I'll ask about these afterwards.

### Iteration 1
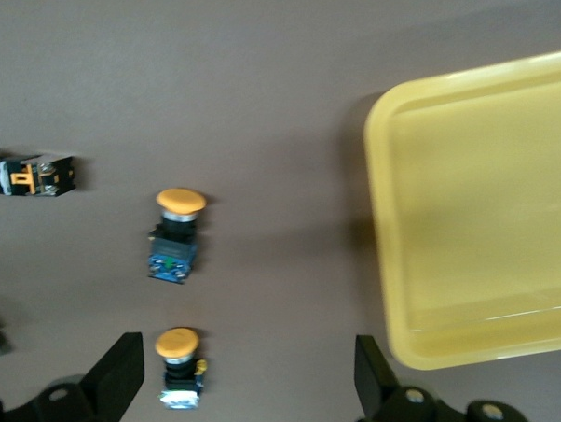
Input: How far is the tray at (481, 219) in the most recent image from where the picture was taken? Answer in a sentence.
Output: The depth is 13.0 inches.

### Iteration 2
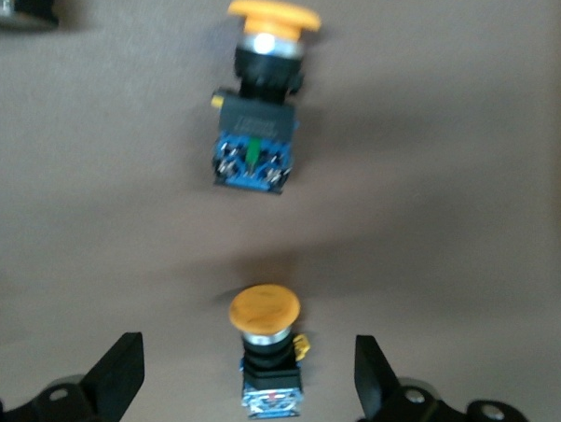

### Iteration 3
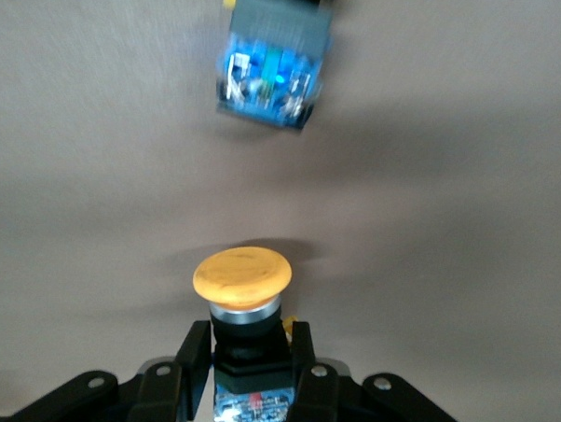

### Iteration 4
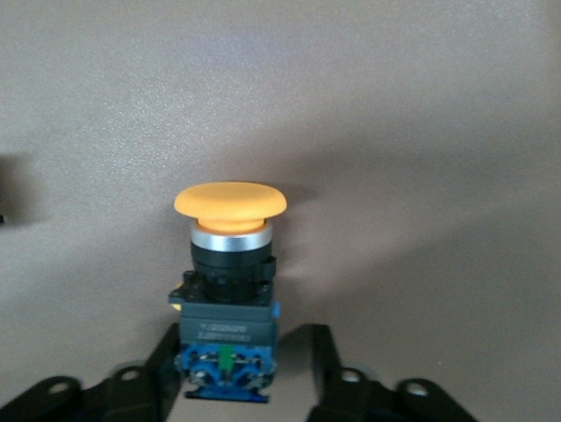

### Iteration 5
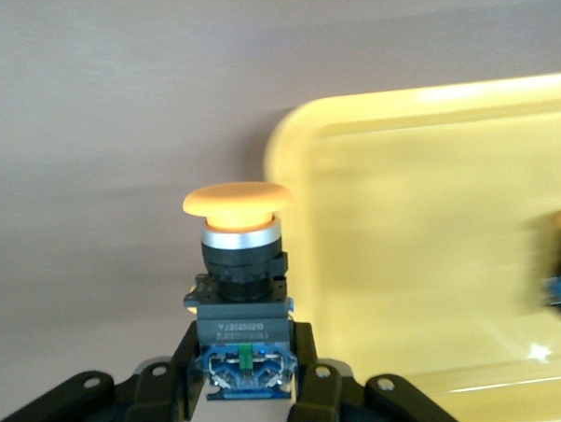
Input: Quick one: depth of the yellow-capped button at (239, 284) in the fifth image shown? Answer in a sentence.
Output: It's roughly 5.0 inches from the lens.
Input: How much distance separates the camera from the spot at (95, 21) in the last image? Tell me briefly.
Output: Approximately 8.0 inches.
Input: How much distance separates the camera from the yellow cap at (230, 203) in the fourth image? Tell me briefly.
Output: 4.5 inches.
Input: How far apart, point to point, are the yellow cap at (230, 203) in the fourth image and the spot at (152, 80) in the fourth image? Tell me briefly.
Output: Around 2.5 inches, point to point.
